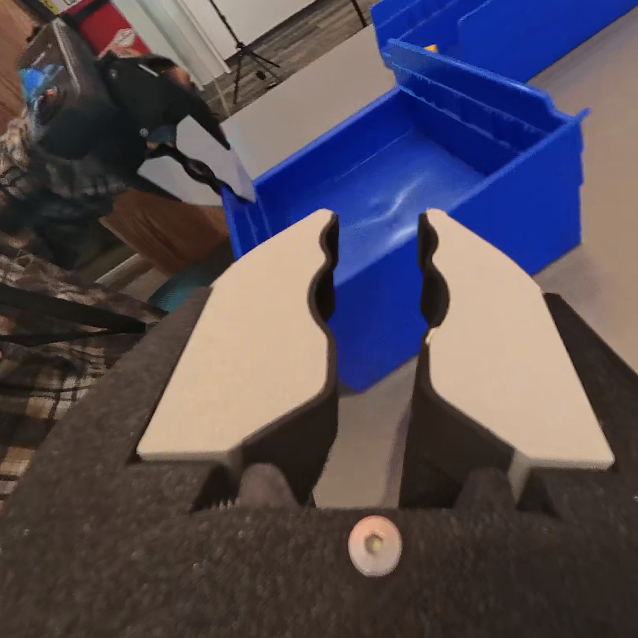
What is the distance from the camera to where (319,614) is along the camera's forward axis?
0.050 meters

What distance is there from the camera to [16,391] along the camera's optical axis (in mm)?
365

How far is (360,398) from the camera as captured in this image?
0.303 metres

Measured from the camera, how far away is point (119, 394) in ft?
0.258

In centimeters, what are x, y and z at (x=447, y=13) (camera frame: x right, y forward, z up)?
(17.5, 50.3, 41.5)

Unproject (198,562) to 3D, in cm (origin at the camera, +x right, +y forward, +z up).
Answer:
(-1.2, 5.5, -2.5)

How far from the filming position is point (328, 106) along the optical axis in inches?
24.57

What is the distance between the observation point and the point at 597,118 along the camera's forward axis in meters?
0.320

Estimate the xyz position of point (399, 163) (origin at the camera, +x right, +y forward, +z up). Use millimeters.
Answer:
(88, 430, 169)

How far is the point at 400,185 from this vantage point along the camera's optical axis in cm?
40.8

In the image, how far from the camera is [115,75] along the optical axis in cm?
30.1

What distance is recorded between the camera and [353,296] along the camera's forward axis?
9.22 inches
